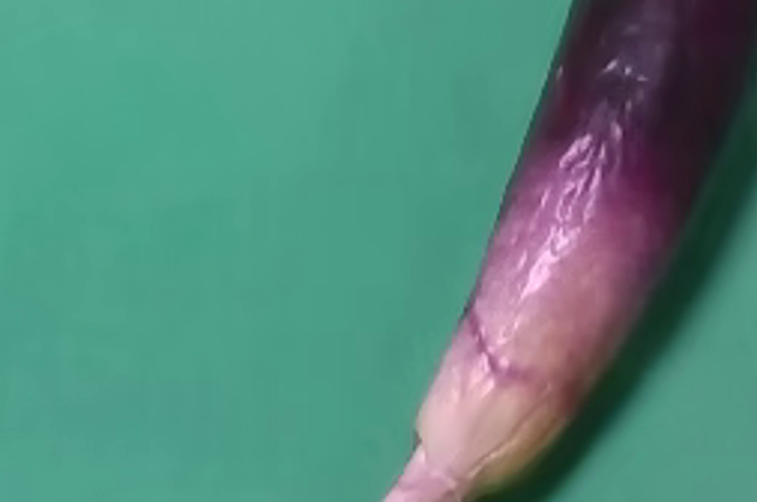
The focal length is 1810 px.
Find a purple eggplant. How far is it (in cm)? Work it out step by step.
Location: (602, 192)
Edges: (505, 194), (669, 267)
Size in pixels = sqrt((669 - 505)^2 + (267 - 194)^2) = 180 px
True size: about 3.4 cm
Distance = focal length * true size / size in pixels = 1810 * 3.4 / 180 = 34.2 cm
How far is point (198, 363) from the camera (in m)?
0.369
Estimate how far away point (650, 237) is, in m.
0.356
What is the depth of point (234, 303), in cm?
37.6
